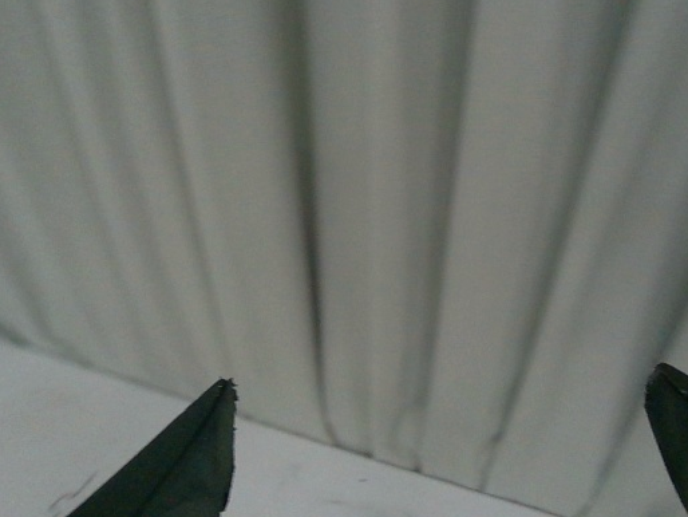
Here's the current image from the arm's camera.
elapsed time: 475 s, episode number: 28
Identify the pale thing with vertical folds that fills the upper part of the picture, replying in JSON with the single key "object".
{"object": "curtain"}

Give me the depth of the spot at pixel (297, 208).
44.1 cm

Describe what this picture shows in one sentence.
Two dark gripper fingertips reach into view over a bare, scuffed white surface, with a pale grey curtain hanging behind it.

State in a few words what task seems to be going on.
No clear task; nothing being handled

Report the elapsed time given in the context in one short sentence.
The elapsed time is 475 s.

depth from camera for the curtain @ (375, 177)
36.7 cm

